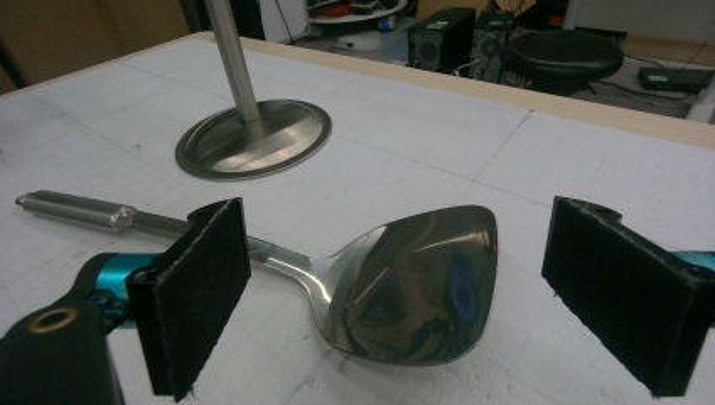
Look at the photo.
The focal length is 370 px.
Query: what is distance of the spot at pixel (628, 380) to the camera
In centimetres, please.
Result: 15.6
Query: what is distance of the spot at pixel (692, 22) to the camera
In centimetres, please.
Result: 146.2
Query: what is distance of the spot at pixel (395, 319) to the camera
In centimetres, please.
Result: 15.4
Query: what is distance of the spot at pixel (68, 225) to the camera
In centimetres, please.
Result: 27.1
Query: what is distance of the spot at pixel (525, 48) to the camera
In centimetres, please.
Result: 103.5
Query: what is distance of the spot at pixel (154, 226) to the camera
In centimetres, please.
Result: 24.6
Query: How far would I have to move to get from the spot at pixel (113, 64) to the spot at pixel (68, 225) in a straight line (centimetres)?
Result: 41.7
